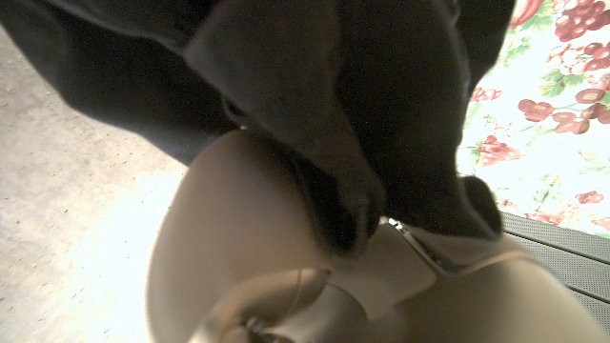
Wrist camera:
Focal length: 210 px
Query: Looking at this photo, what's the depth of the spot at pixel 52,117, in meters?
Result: 0.540
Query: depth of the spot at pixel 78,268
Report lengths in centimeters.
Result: 64.4
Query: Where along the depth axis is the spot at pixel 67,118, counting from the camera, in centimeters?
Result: 56.0
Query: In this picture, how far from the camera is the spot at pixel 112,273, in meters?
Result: 0.724
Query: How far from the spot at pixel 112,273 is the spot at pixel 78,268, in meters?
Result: 0.100
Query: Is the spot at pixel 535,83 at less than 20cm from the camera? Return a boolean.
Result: false
